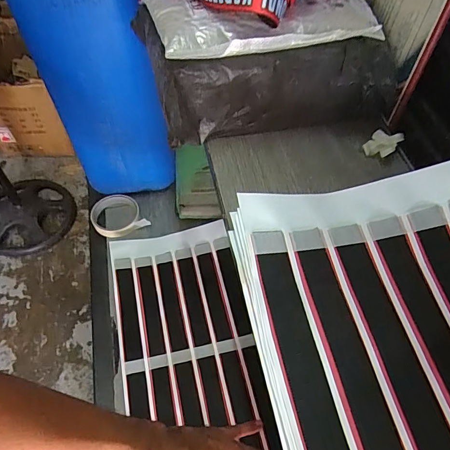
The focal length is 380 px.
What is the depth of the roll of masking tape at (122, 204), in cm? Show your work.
Endpoints: (92, 226), (139, 206)
Real size ≈ 9.3 cm
Apparent size = √((139 - 92)² + (226 - 206)²) = 51 px
Depth = focal length · real size / apparent size = 380 · 9.3 / 51 = 69.3 cm
